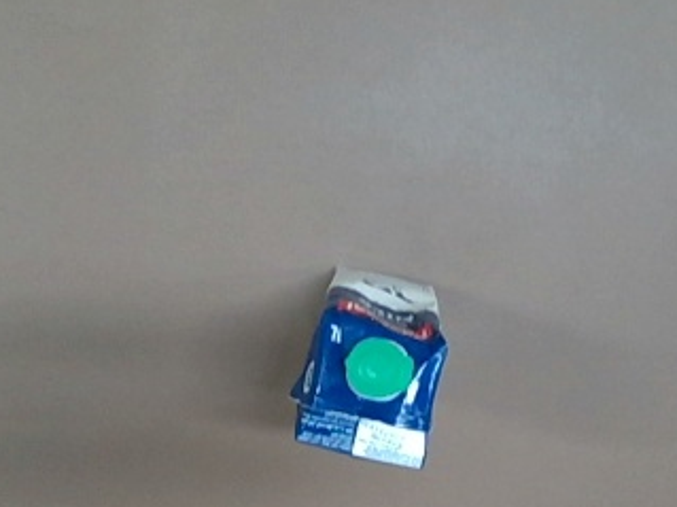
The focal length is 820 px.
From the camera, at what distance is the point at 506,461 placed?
63.1 cm

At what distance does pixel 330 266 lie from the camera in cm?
62.4

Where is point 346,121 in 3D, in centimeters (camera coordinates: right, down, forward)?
(0.7, -9.4, 61.7)

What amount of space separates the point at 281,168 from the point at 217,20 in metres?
0.114

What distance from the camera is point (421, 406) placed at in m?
0.431

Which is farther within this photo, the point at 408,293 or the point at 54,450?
the point at 54,450

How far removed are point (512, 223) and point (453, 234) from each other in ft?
0.148

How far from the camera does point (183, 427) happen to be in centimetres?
63.5

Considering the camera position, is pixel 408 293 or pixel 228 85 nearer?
pixel 408 293

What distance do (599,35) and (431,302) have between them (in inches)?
9.10

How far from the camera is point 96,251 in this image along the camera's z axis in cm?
62.7

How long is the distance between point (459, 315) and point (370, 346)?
0.692 ft

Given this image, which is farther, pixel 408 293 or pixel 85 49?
pixel 85 49

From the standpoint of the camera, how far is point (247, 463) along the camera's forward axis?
636 millimetres

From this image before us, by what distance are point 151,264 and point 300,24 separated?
20.6 cm

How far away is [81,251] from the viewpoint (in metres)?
0.627

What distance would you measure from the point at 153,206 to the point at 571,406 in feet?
1.161

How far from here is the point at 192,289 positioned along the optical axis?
62.7 cm

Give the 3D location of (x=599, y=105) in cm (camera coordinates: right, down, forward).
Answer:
(19.1, -10.7, 61.2)

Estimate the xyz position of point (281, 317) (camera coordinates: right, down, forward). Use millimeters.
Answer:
(-43, 50, 628)

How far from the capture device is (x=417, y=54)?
0.613m
